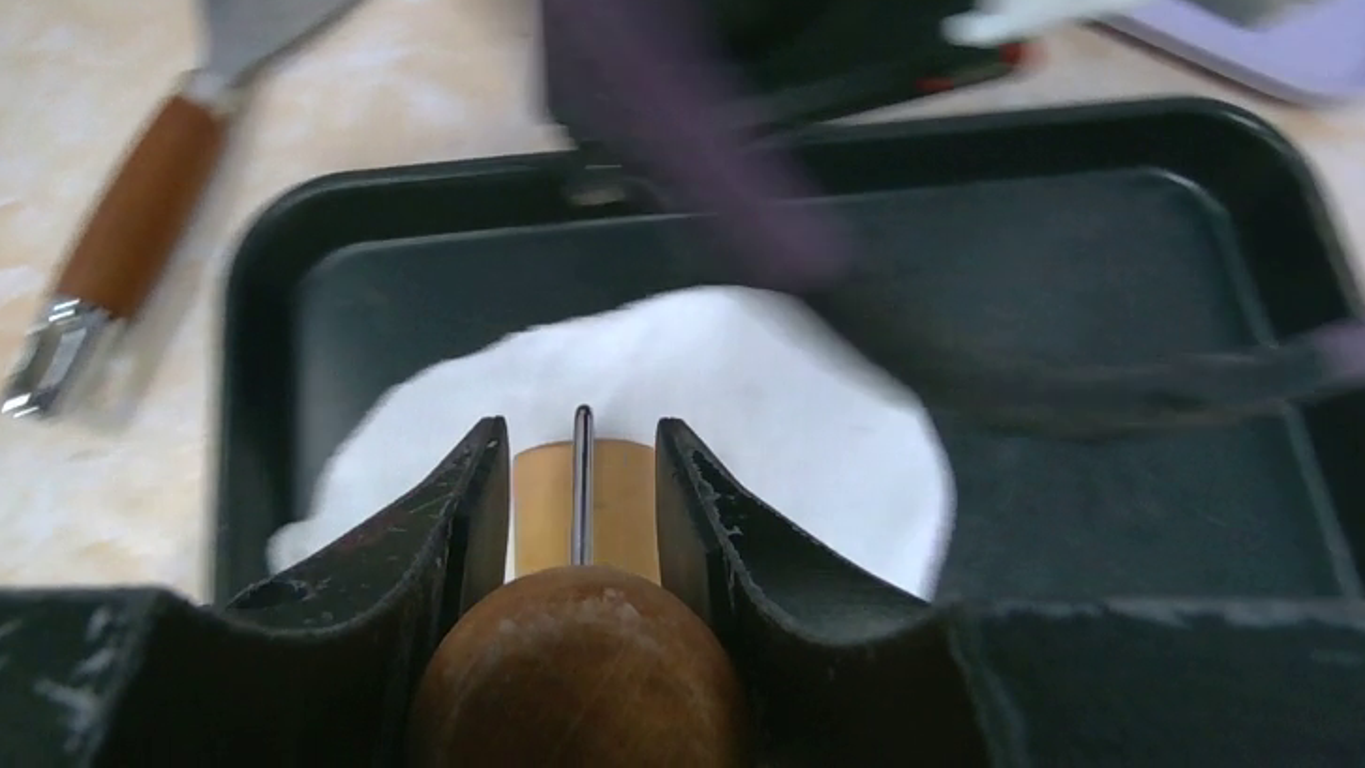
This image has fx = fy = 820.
1. Suppose a hand passes sideways just in front of the lens, blocking the wooden handle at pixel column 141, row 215 earlier than the dough. From which side, right or left, did it enter?
left
2. To tow the wooden handle closer to the centre of the photo, which side of it should the rope be tied to, right or left?
right
